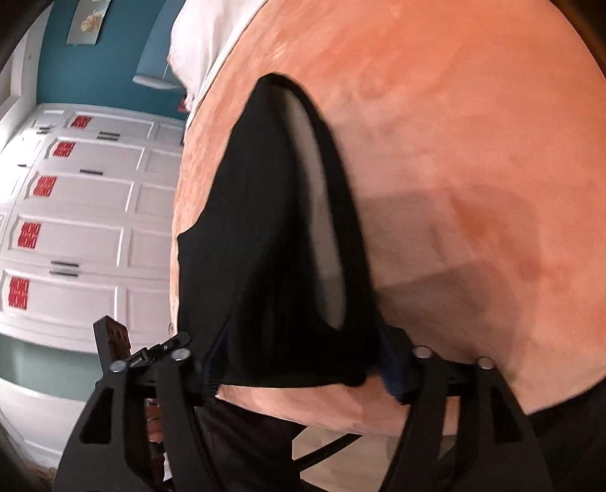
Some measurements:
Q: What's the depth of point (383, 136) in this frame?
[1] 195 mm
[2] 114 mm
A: [2] 114 mm
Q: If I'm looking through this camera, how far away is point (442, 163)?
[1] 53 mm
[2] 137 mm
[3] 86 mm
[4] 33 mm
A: [3] 86 mm
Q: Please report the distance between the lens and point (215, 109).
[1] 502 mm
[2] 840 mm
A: [1] 502 mm
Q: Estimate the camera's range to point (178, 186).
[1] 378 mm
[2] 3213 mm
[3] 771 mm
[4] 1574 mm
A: [3] 771 mm
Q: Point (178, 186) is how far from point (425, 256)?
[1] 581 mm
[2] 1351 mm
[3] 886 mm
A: [3] 886 mm
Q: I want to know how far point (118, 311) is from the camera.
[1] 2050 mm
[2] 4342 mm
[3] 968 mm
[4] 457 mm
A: [3] 968 mm
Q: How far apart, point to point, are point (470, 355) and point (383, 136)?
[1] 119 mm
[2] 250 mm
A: [1] 119 mm
